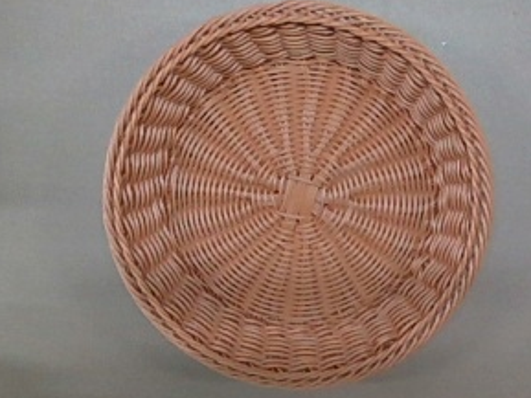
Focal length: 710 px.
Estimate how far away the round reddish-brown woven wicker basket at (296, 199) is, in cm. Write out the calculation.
True size ≈ 29.2 cm
Edge pixels: (162, 331), (435, 58)
Size in pixels = √((435 - 162)² + (331 - 58)²) = 386 px
Distance from the camera = focal length · true size / size in pixels = 710 · 29.2 / 386 = 53.7 cm
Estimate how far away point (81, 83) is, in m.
0.569
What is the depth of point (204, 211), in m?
0.577
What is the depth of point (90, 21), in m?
0.561
